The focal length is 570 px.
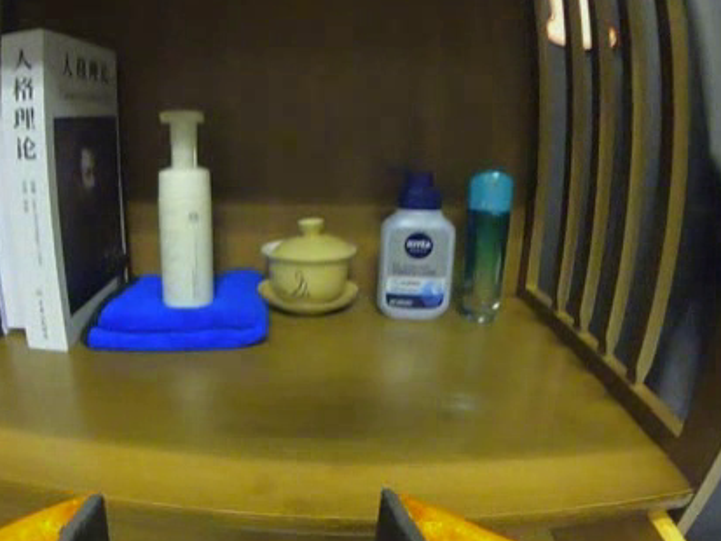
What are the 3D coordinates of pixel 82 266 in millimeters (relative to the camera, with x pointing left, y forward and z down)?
(218, 414, -5)

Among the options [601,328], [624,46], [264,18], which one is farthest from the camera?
[264,18]

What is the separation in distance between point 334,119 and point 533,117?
19.3cm

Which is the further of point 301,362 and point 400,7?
point 400,7

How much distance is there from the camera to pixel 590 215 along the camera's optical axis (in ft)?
1.34

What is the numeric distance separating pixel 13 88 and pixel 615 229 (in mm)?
431

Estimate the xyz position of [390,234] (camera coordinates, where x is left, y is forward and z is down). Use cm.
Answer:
(-2.5, 47.3, -3.4)

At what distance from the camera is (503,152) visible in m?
0.54

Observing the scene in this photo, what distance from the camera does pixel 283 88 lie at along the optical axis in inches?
20.24

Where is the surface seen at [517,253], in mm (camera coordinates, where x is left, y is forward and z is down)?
(-157, 555, -19)

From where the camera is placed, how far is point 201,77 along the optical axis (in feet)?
1.66

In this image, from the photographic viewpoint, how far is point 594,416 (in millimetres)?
323

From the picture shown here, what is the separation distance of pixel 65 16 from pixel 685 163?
0.56 metres

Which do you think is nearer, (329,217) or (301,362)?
(301,362)

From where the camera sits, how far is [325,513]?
0.23 meters

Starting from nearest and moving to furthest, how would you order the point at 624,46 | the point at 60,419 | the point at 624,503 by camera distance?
1. the point at 624,503
2. the point at 60,419
3. the point at 624,46

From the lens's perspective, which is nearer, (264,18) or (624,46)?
(624,46)

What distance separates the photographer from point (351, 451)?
28.5 centimetres

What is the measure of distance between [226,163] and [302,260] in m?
0.15

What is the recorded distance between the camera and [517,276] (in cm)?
55.9

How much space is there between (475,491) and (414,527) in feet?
0.48

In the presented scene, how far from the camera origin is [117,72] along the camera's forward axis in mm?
494

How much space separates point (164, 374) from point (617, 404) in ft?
0.98
